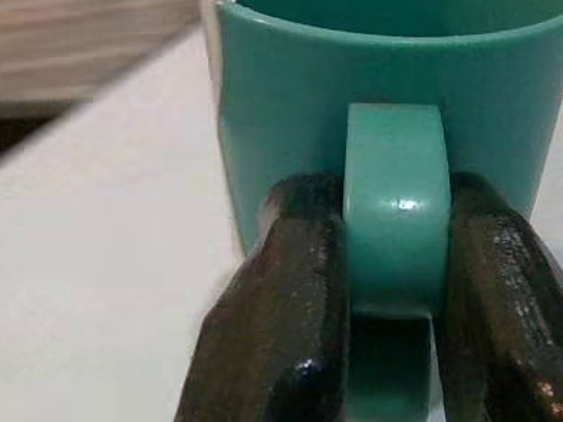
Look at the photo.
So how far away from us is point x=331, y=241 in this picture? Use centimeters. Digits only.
7.1
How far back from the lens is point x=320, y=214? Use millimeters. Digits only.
76
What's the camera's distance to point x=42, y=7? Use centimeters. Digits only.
74.2
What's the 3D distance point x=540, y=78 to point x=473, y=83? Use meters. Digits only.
0.018
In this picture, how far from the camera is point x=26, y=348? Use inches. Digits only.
8.8
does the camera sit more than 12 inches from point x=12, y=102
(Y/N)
Y
